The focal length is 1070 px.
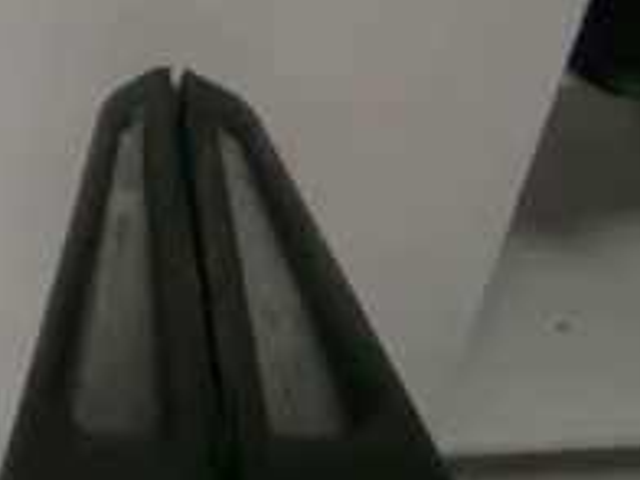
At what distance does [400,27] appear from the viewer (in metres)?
0.442

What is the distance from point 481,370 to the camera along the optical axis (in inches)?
28.81

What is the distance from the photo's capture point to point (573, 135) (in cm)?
89.1

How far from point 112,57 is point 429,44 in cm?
13.3

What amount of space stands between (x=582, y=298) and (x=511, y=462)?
137 millimetres

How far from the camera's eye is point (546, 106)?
49.9 cm

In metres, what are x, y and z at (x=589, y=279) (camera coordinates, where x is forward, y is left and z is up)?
(0.803, -0.181, -0.025)

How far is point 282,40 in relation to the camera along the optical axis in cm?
42.9

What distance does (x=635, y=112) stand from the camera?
0.910m

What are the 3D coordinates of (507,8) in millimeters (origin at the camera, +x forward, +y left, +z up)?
(451, -73, 95)

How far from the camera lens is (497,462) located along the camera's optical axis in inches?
32.88

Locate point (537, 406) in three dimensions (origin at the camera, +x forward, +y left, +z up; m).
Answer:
(0.723, -0.130, -0.103)

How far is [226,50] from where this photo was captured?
1.390 ft

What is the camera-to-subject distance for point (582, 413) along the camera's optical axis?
2.389 feet
